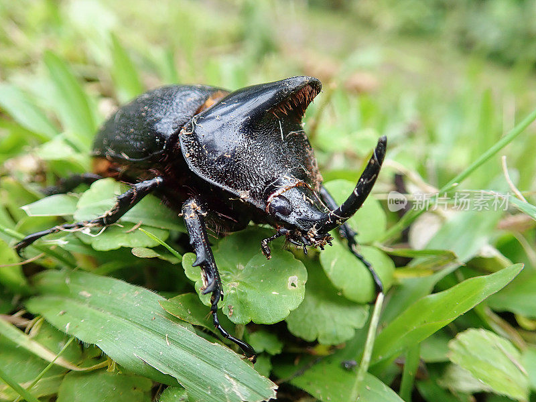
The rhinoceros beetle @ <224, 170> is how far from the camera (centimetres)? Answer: 5.8 cm.
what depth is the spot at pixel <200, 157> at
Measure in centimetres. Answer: 6.0 cm.
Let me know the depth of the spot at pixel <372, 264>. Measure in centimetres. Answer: 6.3 cm.
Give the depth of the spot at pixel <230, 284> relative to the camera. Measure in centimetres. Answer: 5.4 cm.
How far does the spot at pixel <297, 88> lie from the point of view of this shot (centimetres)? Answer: 5.8 cm.
